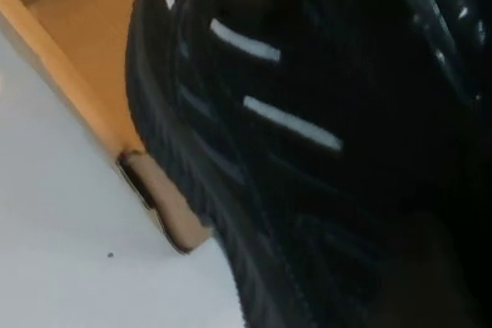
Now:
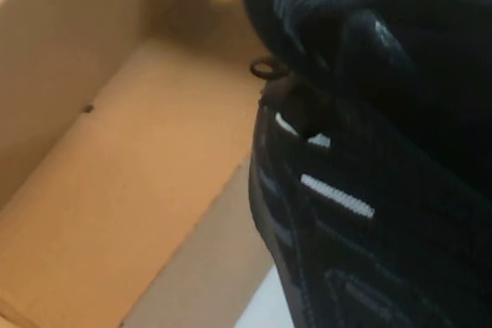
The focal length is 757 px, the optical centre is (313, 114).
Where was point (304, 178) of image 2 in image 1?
moved
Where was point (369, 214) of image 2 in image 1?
moved
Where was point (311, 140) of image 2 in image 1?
moved
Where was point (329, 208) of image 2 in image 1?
moved
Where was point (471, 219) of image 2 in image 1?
moved
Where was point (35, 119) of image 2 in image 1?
out of view
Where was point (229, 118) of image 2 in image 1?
out of view
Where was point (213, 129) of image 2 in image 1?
out of view
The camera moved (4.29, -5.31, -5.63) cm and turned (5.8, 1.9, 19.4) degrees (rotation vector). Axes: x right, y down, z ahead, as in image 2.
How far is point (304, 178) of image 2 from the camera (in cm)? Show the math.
Match in image 1: it moved, so can't triangulate
Depth by eye ≈ 15.8 cm
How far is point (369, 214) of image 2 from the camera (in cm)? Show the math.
Match in image 1: it moved, so can't triangulate
Depth by eye ≈ 14.4 cm
